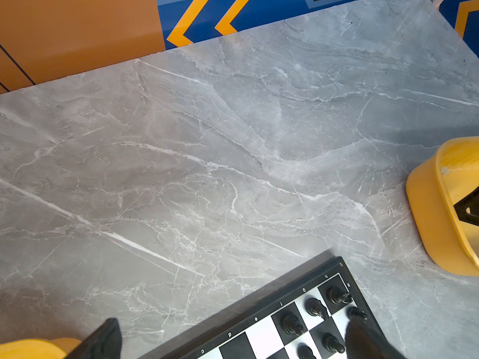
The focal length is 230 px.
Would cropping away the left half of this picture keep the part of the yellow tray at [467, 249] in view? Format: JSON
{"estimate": "yes"}
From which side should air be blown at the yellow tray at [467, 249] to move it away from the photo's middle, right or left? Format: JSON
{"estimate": "left"}
